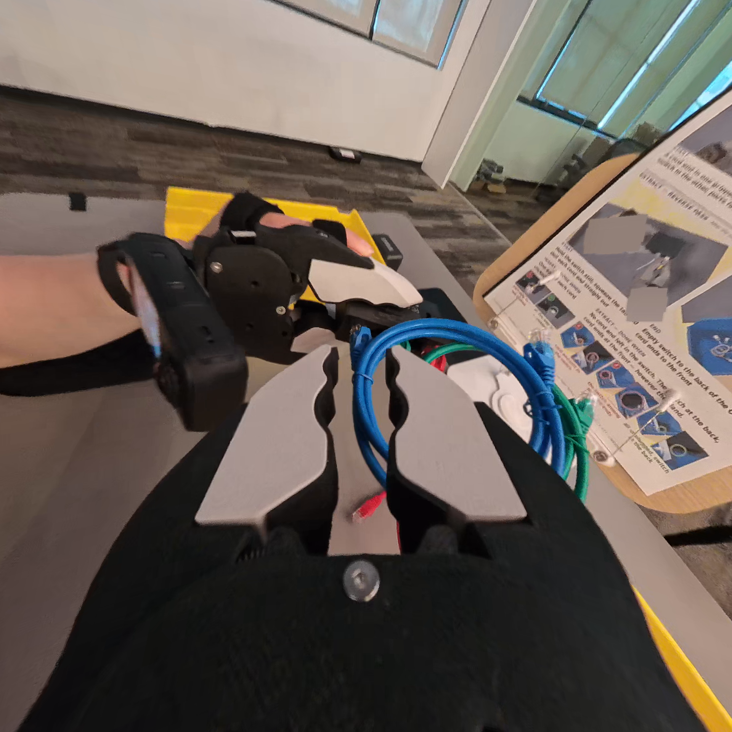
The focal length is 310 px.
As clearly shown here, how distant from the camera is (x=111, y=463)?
30.6 cm

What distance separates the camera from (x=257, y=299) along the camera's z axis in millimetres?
185

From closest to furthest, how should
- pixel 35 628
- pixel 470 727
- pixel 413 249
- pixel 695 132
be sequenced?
pixel 470 727, pixel 35 628, pixel 695 132, pixel 413 249

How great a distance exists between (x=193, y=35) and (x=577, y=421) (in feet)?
9.494

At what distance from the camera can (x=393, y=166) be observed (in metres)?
3.065

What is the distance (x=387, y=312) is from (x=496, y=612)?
18.7 centimetres

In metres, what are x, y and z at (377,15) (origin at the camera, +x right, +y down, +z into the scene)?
(0.081, -2.534, 2.222)

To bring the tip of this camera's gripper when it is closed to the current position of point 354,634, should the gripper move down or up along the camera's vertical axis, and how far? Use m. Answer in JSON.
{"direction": "down", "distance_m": 0.046}

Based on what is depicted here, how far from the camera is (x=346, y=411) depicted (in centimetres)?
42.5

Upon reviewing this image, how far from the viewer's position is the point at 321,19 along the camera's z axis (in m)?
2.100

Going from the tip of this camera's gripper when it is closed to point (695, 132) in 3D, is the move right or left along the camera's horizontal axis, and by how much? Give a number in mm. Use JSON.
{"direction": "right", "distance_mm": 328}

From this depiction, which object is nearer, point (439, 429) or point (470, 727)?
point (470, 727)

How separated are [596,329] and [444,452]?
36.7 centimetres

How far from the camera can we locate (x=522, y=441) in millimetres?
82

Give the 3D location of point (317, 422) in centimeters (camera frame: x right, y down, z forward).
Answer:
(-1.4, 1.6, 8.7)

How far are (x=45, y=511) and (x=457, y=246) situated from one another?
2680mm

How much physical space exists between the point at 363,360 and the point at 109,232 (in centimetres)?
52.7

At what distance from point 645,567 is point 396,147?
354.2 cm

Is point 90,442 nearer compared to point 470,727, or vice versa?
point 470,727

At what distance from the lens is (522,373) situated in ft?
0.604

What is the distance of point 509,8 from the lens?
2.306 m

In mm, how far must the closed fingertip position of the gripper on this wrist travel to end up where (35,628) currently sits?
333

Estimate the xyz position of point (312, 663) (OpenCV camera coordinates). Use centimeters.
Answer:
(-0.7, 4.1, 4.2)

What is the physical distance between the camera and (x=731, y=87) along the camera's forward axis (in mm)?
300

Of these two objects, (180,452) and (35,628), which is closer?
(35,628)

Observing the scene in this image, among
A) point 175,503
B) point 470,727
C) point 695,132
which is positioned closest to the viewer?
point 470,727

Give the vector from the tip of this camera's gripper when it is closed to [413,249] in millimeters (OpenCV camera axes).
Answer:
(116, -274, 593)
